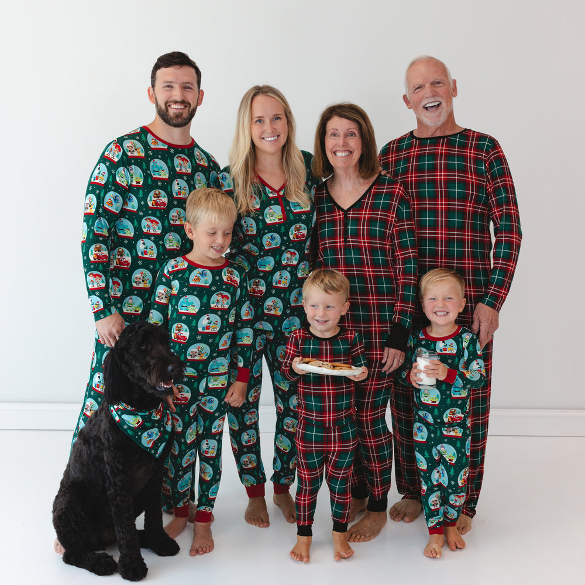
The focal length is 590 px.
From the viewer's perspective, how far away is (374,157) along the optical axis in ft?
8.39

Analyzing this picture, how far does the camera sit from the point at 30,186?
11.9 feet

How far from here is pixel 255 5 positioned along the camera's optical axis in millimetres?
3441

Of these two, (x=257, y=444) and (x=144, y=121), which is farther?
(x=144, y=121)

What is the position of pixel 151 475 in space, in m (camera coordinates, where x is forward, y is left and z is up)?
(2.32, 0.55, -0.72)

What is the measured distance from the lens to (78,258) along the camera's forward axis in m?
3.69

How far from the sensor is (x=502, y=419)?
3846 mm

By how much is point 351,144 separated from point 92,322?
211 cm

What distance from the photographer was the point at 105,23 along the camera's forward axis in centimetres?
347

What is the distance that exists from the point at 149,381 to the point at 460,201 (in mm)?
1532

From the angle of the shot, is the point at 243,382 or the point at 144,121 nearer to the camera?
the point at 243,382

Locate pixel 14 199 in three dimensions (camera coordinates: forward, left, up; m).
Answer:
(3.64, 1.71, 0.57)

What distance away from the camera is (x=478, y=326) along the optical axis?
256 centimetres

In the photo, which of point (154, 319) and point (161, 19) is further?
point (161, 19)

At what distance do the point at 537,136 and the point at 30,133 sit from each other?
307 cm

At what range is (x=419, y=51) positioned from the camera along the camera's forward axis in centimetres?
348

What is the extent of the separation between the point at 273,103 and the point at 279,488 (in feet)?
5.86

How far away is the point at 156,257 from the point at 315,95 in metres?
1.60

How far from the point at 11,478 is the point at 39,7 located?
2681 mm

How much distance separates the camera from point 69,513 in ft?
7.39

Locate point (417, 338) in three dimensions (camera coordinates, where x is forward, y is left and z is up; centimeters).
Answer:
(250, -53, -19)
